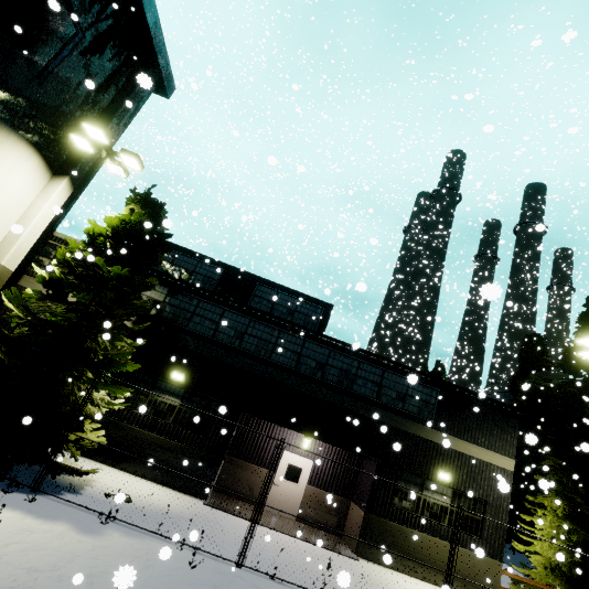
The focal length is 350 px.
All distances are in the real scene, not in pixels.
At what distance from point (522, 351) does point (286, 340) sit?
947 inches

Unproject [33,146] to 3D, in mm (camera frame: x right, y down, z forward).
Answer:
(-8586, -4886, 12230)

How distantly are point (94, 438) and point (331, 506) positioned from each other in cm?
1017

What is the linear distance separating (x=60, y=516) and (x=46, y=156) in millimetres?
11394

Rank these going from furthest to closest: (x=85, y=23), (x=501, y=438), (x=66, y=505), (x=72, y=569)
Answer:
(x=501, y=438), (x=85, y=23), (x=66, y=505), (x=72, y=569)

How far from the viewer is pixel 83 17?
12162 mm

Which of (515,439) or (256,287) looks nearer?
(515,439)

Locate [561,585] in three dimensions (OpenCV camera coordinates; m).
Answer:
(11.53, 12.52, 14.44)

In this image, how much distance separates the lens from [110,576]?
257 inches

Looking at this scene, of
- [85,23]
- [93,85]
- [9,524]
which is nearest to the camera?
[93,85]

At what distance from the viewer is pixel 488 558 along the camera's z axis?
13713mm

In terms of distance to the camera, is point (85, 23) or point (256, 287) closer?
point (85, 23)

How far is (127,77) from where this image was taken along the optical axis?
15186 mm

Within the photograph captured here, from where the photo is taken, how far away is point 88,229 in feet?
39.5

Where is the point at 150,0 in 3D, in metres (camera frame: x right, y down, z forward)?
(-5.21, -10.75, 13.34)

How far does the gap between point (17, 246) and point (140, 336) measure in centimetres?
528

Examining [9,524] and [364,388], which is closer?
[9,524]

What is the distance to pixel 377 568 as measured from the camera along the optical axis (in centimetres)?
1282

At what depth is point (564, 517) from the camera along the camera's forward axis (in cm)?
1585

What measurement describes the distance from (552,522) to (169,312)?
20.7 metres

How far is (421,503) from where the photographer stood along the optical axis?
1429 cm

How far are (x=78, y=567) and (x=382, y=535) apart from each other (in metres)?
11.2

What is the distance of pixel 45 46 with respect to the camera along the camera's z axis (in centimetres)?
1146
